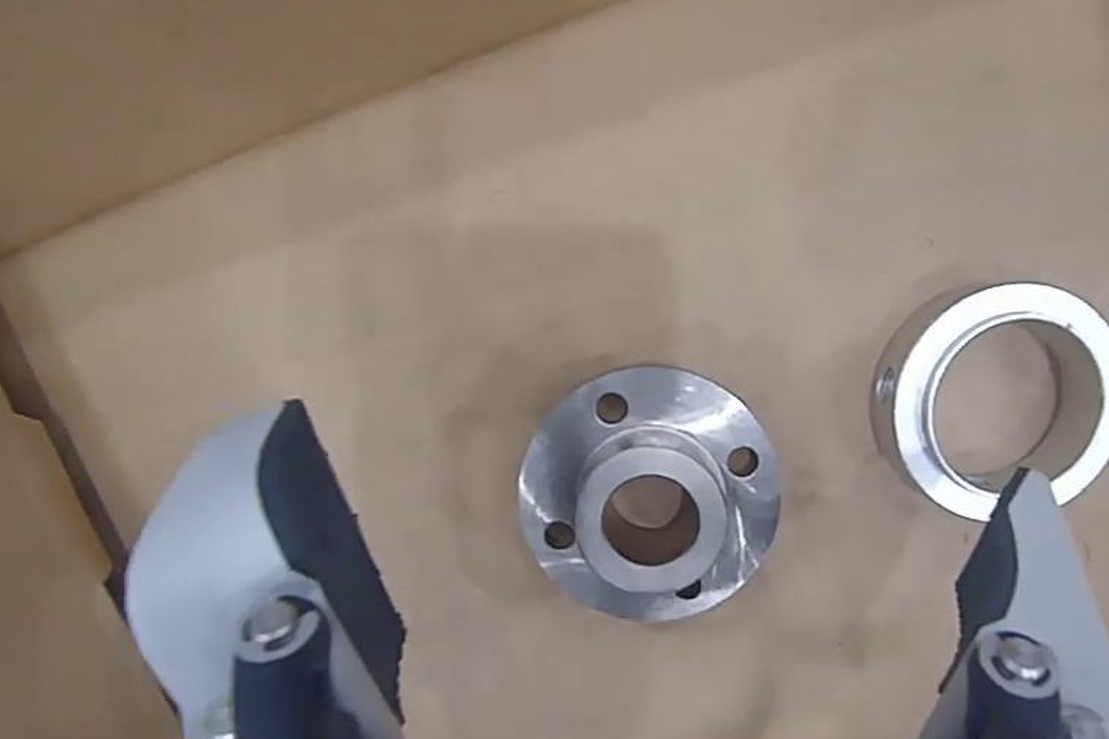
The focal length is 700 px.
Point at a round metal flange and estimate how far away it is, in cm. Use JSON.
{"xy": [679, 405], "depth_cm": 14.5}
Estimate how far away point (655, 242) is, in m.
0.145
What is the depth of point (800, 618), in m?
0.161
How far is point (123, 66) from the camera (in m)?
0.111
